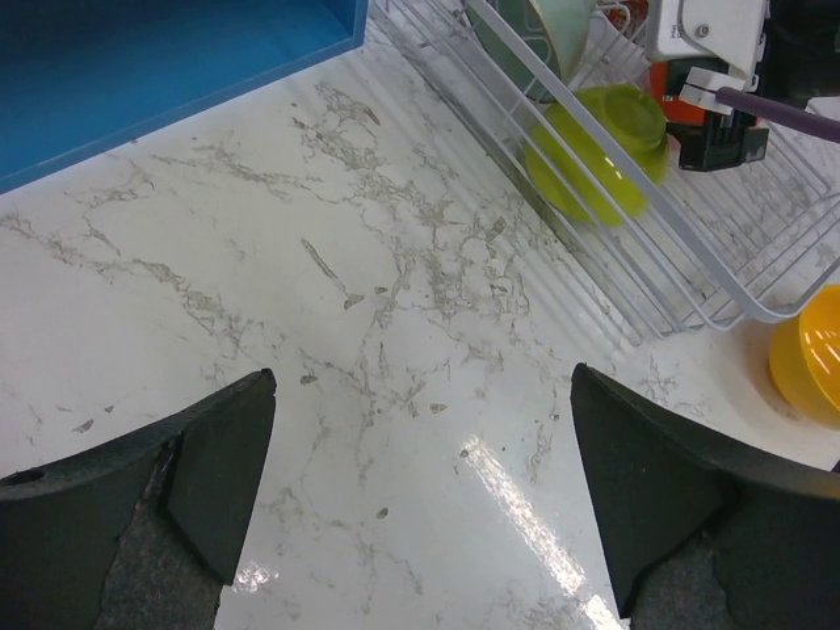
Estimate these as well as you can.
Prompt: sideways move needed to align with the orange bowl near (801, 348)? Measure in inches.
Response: Right: 10.1 inches

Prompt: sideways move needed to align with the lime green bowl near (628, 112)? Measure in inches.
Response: Right: 5.6 inches

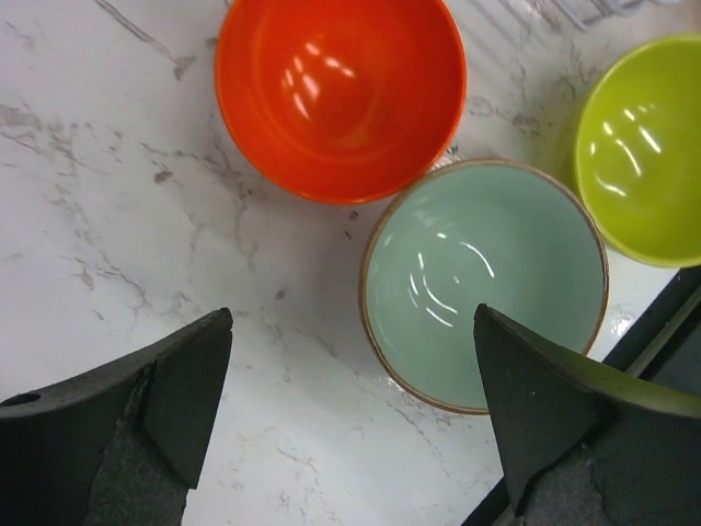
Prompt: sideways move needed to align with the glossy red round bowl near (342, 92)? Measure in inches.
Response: Left: 0.2 inches

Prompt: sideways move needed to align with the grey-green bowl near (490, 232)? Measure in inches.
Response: Right: 2.9 inches

